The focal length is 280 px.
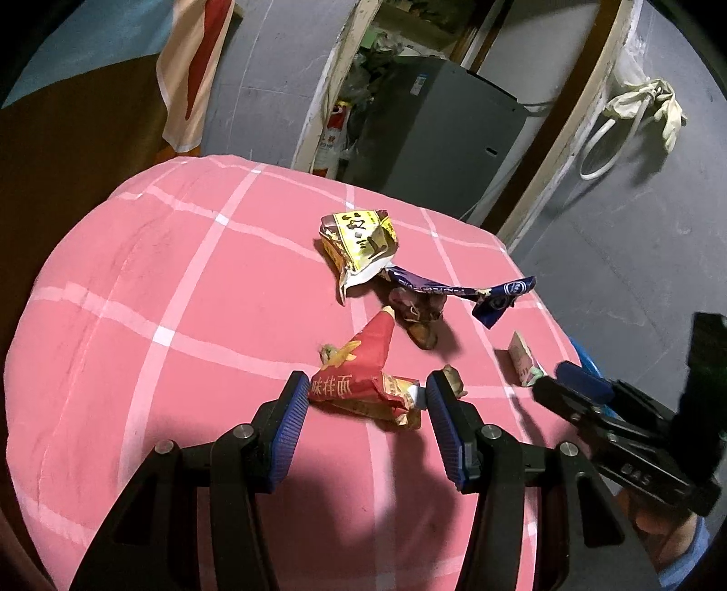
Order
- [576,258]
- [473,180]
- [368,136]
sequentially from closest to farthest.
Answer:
[576,258], [473,180], [368,136]

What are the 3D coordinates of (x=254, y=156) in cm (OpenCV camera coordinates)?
(-24.6, -33.3, 51.9)

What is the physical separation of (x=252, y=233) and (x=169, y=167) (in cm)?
13.1

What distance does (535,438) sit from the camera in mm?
151

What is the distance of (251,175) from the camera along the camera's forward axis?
234mm

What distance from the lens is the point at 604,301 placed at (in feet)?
1.997

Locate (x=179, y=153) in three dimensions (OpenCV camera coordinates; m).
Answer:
(-0.287, -0.236, 0.311)

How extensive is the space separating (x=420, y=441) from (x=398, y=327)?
79 millimetres

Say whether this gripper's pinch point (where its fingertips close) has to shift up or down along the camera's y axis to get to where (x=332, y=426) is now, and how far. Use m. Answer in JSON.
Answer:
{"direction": "down", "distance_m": 0.018}

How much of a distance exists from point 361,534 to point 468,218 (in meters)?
1.291

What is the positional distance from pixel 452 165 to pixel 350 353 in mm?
1123

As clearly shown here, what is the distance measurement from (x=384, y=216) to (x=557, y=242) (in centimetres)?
88.9

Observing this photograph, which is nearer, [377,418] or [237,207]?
[377,418]

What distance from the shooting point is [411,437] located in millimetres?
126

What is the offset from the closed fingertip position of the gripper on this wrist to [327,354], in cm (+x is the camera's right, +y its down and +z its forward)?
(-1.9, -1.0, 1.1)

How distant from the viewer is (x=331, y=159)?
1.378 meters

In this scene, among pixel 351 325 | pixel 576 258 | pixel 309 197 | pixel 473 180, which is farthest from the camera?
pixel 473 180

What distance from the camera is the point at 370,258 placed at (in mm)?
188

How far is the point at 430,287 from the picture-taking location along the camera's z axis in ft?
0.539

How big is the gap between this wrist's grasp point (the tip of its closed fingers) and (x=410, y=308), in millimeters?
64

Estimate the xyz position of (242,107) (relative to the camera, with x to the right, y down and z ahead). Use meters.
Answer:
(-0.253, -0.409, 0.425)

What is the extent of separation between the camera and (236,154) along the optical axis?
50.3 cm

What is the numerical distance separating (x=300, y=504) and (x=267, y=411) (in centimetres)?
4.2

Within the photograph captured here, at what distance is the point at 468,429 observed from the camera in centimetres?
7.6

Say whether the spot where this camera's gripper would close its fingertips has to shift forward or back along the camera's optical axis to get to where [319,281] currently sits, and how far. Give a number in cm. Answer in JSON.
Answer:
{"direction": "forward", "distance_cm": 5.3}

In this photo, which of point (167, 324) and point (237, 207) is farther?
point (237, 207)
